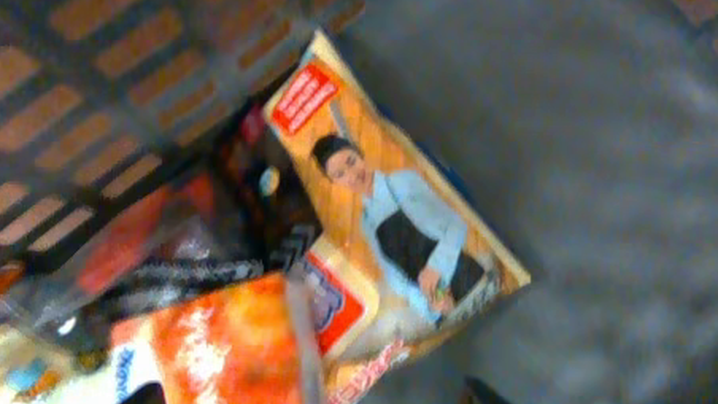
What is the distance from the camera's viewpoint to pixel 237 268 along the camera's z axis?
0.188 m

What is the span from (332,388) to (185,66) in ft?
0.403

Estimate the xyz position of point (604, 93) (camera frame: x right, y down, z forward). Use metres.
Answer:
(0.113, -0.050, 0.251)

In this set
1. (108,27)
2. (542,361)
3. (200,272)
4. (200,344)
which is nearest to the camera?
(108,27)

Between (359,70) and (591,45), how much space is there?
0.109 meters

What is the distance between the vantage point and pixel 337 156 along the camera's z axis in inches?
7.73

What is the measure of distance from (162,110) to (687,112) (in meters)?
0.232

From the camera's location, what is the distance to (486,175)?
24.5 cm

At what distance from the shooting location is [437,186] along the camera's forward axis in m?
0.207

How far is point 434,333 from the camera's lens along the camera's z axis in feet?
0.644

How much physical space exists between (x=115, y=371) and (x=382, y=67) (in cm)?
17.3

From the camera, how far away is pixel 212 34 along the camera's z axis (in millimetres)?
164

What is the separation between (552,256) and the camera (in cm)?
24.3

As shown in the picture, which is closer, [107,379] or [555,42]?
[107,379]

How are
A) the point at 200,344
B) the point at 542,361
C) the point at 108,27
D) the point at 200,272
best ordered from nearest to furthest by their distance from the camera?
the point at 108,27, the point at 200,344, the point at 200,272, the point at 542,361

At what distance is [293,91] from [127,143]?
0.216 ft

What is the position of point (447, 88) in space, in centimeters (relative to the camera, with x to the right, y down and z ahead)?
(4.0, -5.3, 24.7)

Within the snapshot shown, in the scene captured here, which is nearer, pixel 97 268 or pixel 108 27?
pixel 108 27

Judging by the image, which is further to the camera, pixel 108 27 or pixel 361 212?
pixel 361 212

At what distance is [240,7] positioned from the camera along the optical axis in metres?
0.162

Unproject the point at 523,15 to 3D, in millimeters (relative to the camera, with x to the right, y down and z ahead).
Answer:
(76, -87, 251)

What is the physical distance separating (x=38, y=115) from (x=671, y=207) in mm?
258

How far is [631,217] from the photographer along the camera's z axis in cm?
24.7
